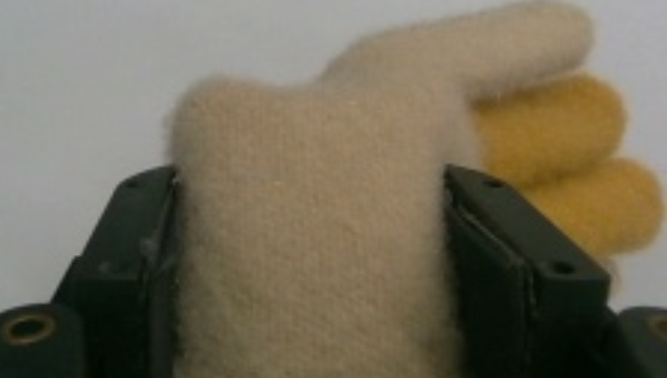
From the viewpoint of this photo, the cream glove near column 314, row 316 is 9.2 cm away.
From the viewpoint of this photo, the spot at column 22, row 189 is 19.4 cm away.
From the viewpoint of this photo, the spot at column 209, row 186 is 10.2 cm away.
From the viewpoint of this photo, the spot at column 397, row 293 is 9.5 cm away.
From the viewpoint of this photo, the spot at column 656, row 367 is 6.8 cm away.
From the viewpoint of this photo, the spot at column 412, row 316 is 9.5 cm away.
